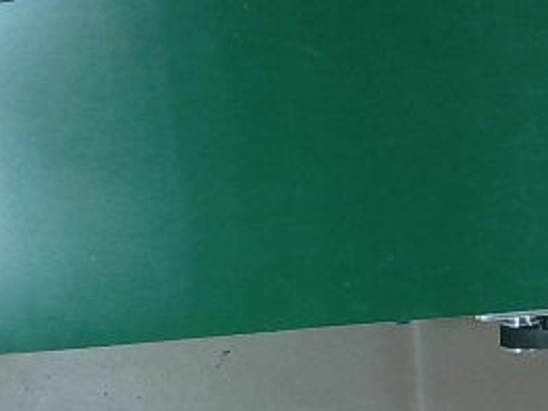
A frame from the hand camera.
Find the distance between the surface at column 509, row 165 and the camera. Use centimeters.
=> 40 cm
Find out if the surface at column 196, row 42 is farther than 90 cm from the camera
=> no
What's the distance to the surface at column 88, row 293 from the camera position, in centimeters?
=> 42 cm
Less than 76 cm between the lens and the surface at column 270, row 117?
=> yes
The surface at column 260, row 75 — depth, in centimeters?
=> 40 cm
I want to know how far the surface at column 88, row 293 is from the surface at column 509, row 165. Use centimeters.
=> 19 cm
